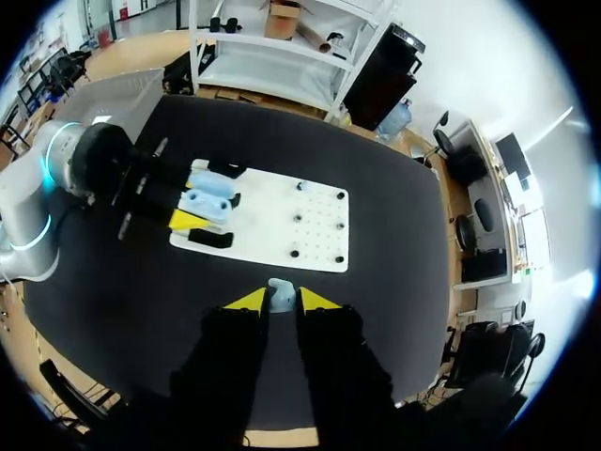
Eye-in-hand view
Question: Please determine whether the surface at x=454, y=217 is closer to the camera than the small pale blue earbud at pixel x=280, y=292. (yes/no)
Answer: No

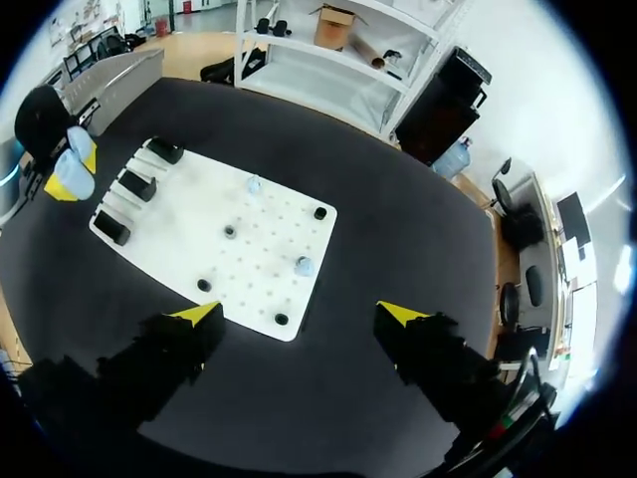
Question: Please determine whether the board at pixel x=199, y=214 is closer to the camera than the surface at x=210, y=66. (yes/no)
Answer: Yes

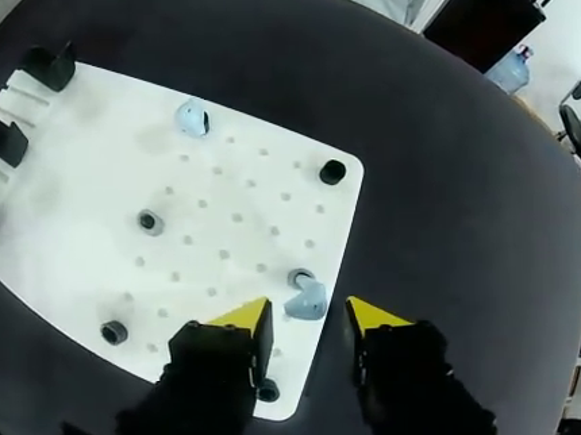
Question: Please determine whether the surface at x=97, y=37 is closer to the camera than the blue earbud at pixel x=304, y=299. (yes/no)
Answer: No

